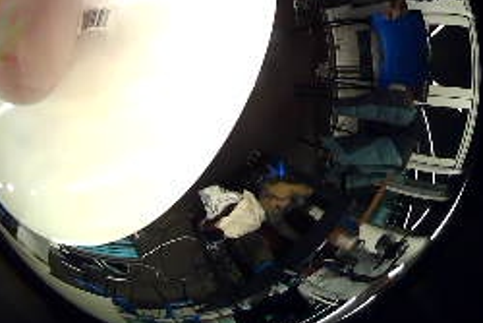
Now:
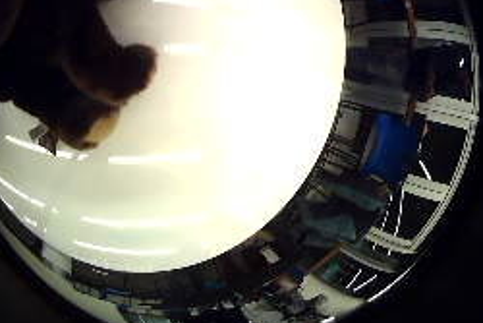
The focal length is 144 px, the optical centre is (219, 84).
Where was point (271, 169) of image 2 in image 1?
out of view
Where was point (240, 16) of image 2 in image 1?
out of view
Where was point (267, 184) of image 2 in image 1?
out of view
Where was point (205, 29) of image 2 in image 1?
out of view
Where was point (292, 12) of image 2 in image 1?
out of view
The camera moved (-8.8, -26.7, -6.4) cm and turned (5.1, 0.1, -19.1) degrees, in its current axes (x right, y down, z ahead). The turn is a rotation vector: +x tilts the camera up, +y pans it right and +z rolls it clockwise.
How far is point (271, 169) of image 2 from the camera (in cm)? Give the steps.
Same point in image 1: out of view, so can't triangulate
Depth ≈ 19.9 cm
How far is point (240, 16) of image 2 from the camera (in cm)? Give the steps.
Same point in image 1: out of view, so can't triangulate
Depth ≈ 14.6 cm
